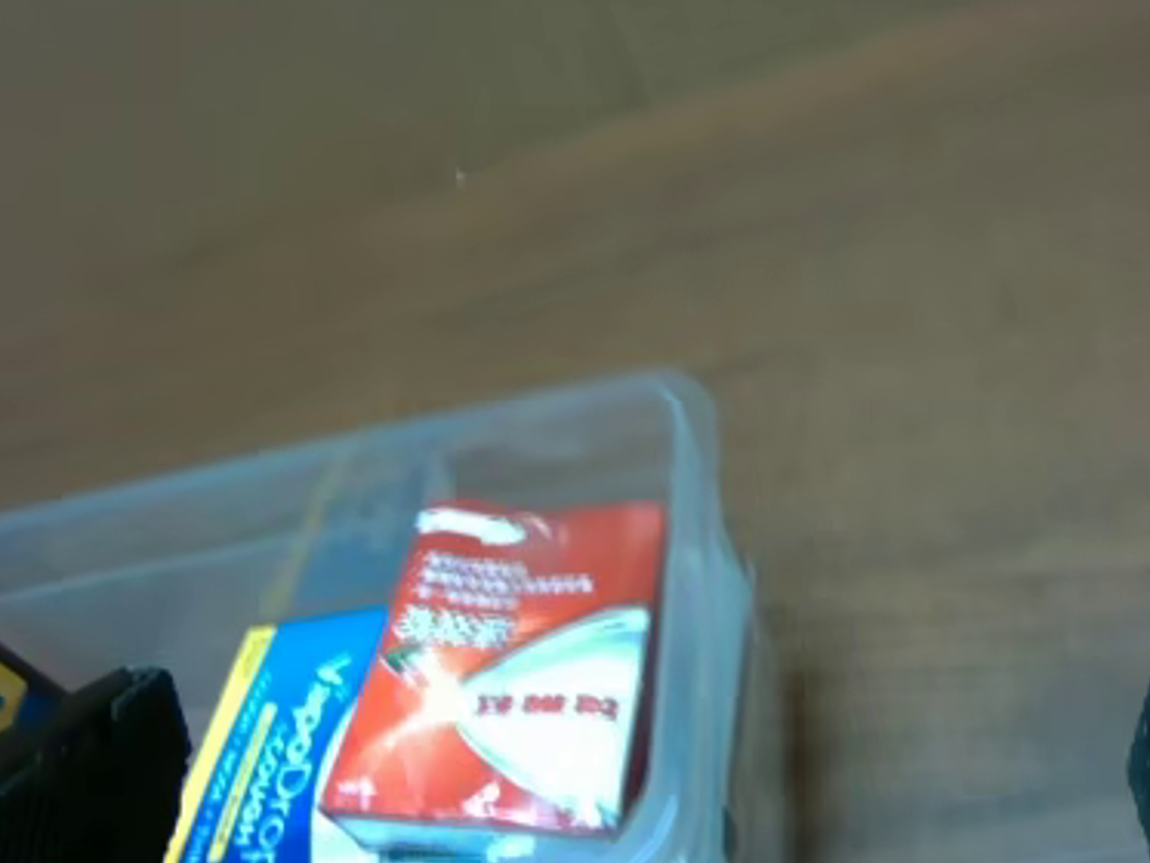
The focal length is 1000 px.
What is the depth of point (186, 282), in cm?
67.9
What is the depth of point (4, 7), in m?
0.60
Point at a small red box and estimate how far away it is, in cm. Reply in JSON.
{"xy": [485, 750], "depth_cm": 22.8}
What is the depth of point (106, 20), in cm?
60.0
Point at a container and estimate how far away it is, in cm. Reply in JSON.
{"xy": [115, 577], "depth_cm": 33.9}
